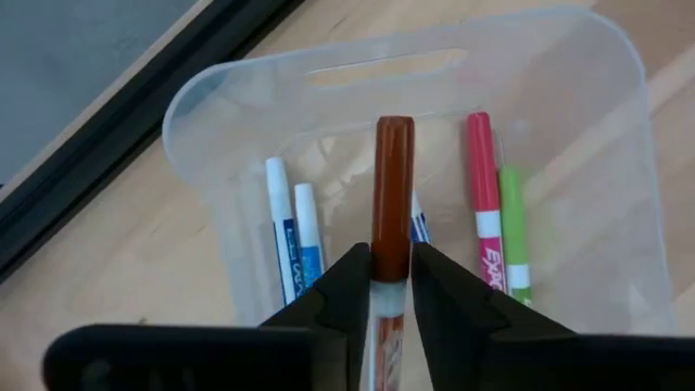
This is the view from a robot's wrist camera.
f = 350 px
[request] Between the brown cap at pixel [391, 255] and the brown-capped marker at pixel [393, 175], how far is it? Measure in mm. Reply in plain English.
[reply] The vector from the brown-capped marker at pixel [393, 175] to the brown cap at pixel [391, 255] has a length of 22 mm.
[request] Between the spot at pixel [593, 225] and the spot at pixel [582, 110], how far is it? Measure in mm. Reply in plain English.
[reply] The vector from the spot at pixel [582, 110] to the spot at pixel [593, 225] has a length of 59 mm.
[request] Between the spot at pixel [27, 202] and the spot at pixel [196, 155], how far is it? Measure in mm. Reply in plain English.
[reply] The vector from the spot at pixel [196, 155] to the spot at pixel [27, 202] has a length of 89 mm.
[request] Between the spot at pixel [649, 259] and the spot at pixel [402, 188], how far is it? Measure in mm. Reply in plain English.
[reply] The vector from the spot at pixel [402, 188] to the spot at pixel [649, 259] has a length of 165 mm.
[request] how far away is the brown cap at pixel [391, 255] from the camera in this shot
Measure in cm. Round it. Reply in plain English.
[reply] The distance from the camera to the brown cap at pixel [391, 255] is 10 cm.
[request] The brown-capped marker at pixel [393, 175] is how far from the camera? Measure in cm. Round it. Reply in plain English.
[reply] The distance between the lens and the brown-capped marker at pixel [393, 175] is 10 cm.
